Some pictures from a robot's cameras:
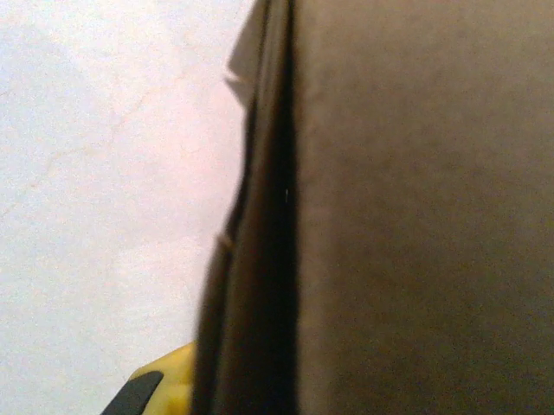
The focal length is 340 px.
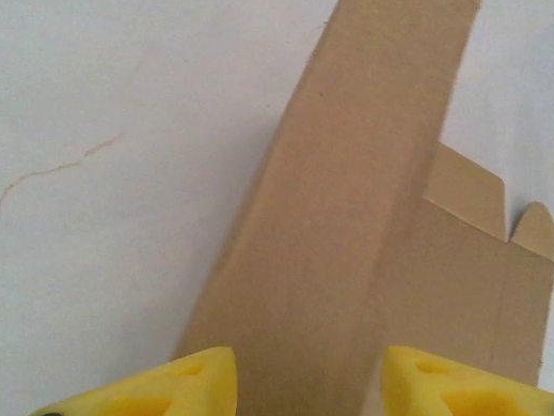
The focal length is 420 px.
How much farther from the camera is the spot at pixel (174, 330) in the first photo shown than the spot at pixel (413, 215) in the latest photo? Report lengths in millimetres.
35
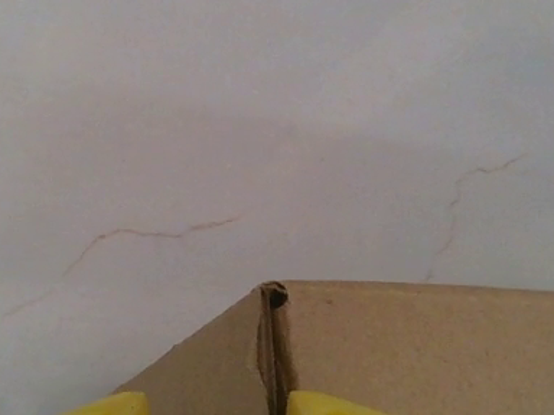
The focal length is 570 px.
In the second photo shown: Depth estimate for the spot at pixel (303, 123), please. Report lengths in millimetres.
133
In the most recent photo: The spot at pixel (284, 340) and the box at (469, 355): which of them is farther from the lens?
box at (469, 355)
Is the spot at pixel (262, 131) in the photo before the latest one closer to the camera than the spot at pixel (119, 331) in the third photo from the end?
no
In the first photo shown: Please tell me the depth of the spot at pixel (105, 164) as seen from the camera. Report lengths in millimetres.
189
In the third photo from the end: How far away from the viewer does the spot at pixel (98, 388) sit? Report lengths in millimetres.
163
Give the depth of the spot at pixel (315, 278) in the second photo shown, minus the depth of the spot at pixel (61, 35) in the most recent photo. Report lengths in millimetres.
-156
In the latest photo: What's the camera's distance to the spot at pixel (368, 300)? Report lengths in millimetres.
116
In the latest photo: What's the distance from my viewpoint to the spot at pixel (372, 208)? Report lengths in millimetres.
335
